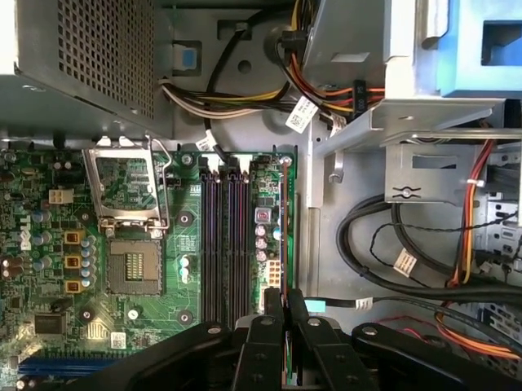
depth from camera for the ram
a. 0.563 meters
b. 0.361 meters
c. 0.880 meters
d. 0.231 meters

d.

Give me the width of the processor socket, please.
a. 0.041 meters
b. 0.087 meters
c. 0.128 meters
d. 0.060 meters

a.

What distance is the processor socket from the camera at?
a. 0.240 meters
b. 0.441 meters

a.

